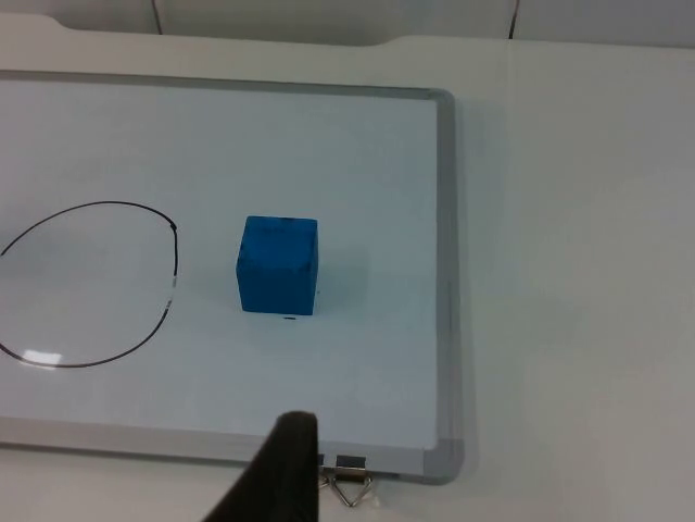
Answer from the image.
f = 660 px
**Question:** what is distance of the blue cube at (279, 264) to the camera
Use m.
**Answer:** Roughly 0.43 m.

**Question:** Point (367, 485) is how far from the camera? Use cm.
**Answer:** Roughly 39 cm.

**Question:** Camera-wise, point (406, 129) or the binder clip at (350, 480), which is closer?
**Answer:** The binder clip at (350, 480).

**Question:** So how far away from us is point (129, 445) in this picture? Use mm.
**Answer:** Roughly 408 mm.

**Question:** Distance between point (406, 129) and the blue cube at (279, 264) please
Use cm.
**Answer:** Roughly 23 cm.

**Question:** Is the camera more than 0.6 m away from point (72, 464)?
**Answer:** Nope.

